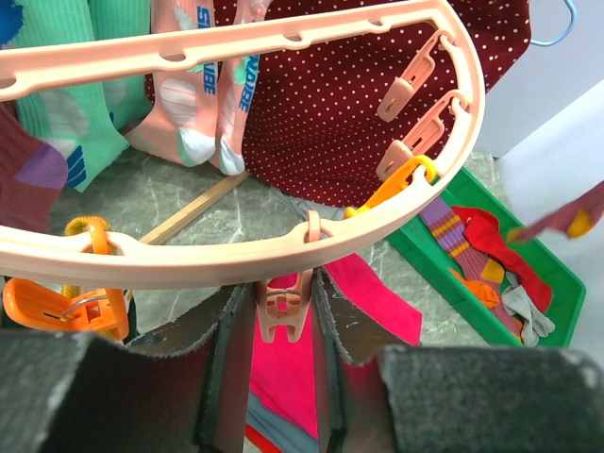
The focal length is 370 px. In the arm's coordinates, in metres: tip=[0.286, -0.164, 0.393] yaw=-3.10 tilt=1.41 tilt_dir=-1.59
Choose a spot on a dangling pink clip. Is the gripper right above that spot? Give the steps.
Dangling pink clip: at (282, 319)
Going straight down, the gripper lands at: (286, 272)
Offset right in the picture ≈ 0.003 m
Offset up in the picture ≈ -0.015 m
Picture right, in the arm's axes = (cos(yaw), sin(yaw)) = (cos(-3.10), sin(-3.10)) = (-0.999, -0.042)
Picture up, in the arm's axes = (-sin(yaw), cos(yaw)) = (0.042, -0.999)
Move = offset right × picture right + offset up × picture up = 0.003 × (-0.999, -0.042) + (-0.015) × (0.042, -0.999) = (-0.004, 0.015) m
Target = tip + move = (0.286, -0.164) + (-0.004, 0.015) = (0.282, -0.149) m
Distance to move = √((-0.004)² + 0.015²) = 0.016 m
Lined up (within 0.02 m)? 0.016 < 0.02, so yes
